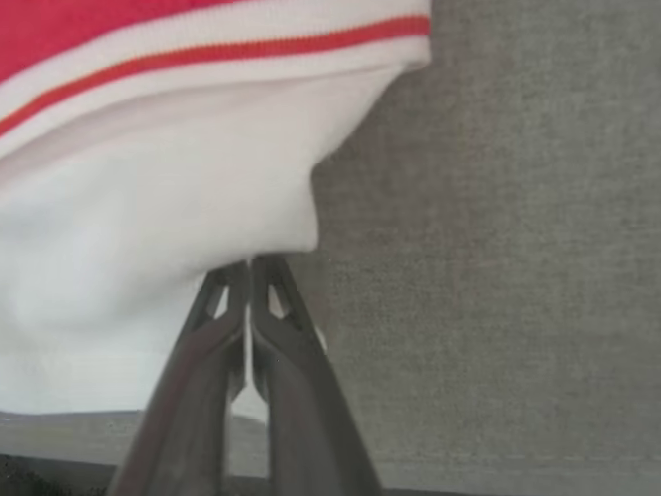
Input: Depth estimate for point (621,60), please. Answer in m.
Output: Roughly 0.094 m from the viewpoint.
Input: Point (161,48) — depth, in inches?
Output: Depth: 3.6 in.
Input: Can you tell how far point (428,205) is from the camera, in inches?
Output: It's 4.1 in away.
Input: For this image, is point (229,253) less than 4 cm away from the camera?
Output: Nope
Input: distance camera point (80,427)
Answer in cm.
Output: The depth is 15.1 cm.
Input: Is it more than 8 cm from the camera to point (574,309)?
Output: Yep
